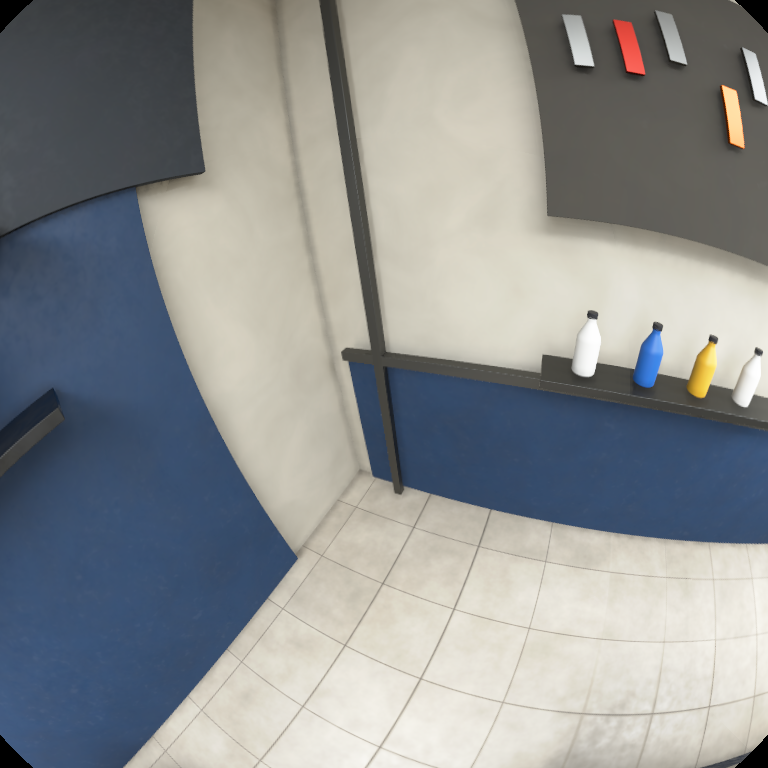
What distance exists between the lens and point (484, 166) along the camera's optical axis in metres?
0.870

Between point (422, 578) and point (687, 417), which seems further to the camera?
point (422, 578)

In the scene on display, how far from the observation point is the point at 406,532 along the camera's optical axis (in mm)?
1691

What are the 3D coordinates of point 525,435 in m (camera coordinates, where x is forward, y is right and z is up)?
(1.309, 0.641, -0.233)

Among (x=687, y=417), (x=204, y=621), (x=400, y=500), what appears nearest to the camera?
(x=687, y=417)

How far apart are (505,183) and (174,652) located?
89.63 inches

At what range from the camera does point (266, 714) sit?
31.10 inches

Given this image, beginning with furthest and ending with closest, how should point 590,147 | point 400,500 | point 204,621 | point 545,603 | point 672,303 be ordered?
point 400,500 → point 545,603 → point 204,621 → point 672,303 → point 590,147

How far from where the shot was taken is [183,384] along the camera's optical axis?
87.8 cm

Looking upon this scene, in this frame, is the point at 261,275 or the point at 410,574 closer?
the point at 261,275

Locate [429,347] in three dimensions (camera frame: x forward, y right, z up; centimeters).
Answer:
(138.9, 20.4, 16.3)

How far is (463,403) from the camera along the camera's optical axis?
1.382 m

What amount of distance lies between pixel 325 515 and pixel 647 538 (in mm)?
2054

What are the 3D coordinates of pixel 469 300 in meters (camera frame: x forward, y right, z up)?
(1.183, 0.339, 0.331)

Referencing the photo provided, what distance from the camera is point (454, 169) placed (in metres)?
0.923

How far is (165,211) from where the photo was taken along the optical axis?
28.79 inches

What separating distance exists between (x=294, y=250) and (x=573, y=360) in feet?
3.996

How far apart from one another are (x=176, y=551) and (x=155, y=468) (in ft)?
1.154

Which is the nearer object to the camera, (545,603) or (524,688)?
(524,688)

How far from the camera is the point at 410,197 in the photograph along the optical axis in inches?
41.56

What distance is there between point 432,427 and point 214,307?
1.132 m

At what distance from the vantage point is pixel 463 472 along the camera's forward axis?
1618mm

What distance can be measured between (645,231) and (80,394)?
1.791m
